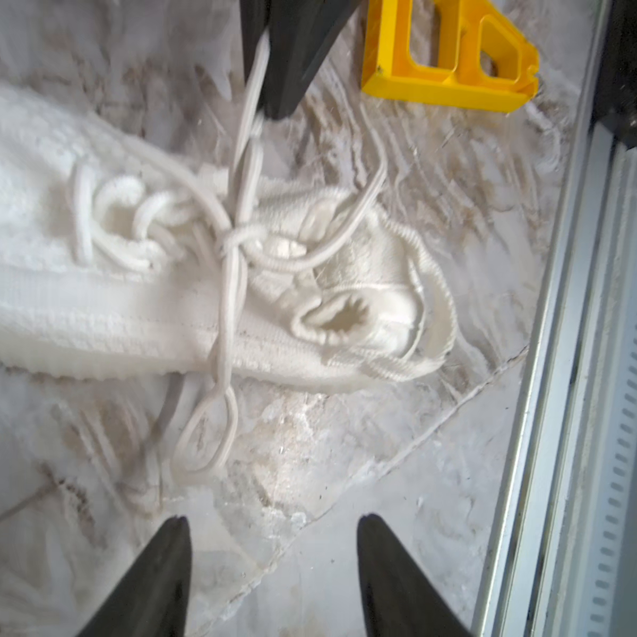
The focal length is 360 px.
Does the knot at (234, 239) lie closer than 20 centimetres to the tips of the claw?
Yes
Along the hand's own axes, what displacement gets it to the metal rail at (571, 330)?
Right by 22.4 centimetres, down by 3.2 centimetres, forward by 17.7 centimetres
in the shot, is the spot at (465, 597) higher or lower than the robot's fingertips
Lower
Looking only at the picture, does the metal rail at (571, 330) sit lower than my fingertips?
No
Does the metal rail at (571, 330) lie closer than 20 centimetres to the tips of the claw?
No
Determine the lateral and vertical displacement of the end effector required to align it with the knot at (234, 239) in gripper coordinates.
Left by 1.2 centimetres, up by 6.2 centimetres
